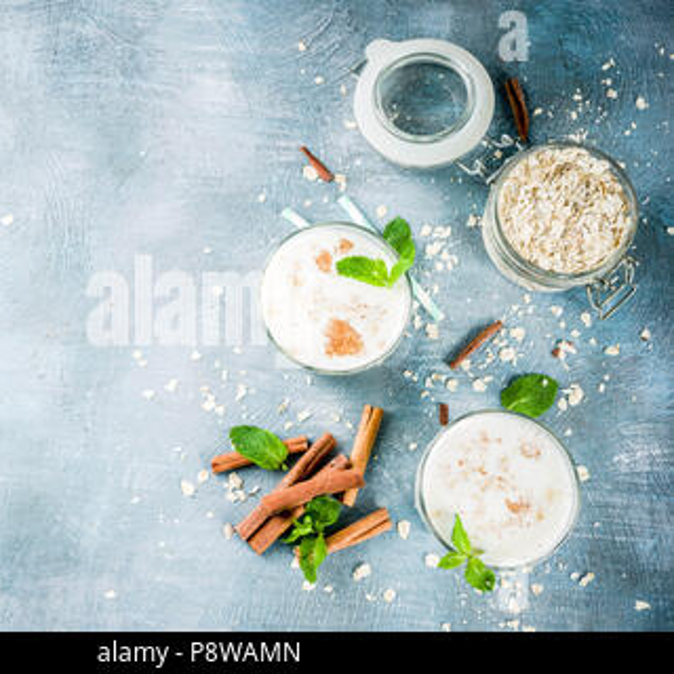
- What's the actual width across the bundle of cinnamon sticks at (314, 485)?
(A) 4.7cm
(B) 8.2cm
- (B) 8.2cm
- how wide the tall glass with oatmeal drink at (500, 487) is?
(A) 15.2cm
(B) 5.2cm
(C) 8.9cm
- (C) 8.9cm
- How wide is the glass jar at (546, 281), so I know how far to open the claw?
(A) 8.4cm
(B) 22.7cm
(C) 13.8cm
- (A) 8.4cm
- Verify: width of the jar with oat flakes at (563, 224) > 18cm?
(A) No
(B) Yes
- (A) No
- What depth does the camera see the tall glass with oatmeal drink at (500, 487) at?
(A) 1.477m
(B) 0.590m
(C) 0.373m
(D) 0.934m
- (B) 0.590m
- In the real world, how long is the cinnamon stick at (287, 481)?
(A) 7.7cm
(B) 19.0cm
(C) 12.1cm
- (A) 7.7cm
